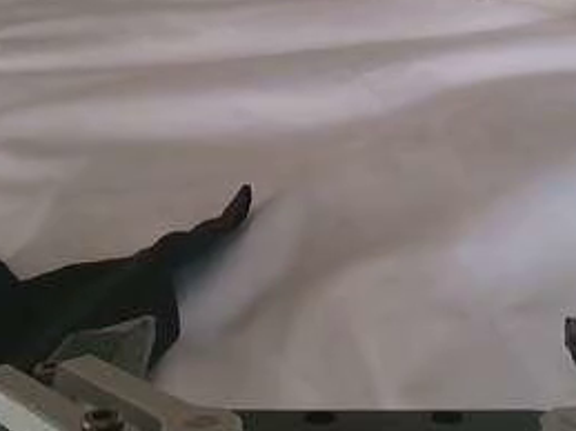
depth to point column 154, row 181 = 50.7 centimeters
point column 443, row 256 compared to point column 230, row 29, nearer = point column 443, row 256
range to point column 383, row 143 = 42.2 centimeters
